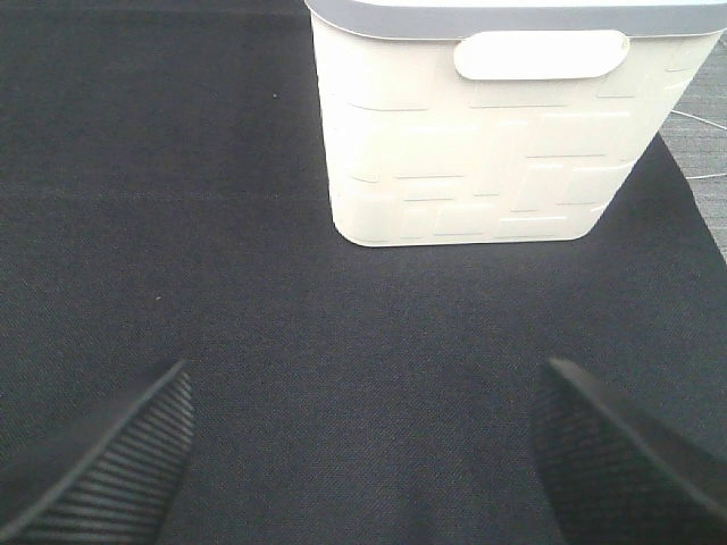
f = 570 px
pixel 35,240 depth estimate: 40.1 cm
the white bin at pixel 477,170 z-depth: 35.0 cm
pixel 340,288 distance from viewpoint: 38.9 cm
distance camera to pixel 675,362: 36.7 cm
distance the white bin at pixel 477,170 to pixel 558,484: 26.7 cm
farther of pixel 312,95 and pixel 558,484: pixel 312,95
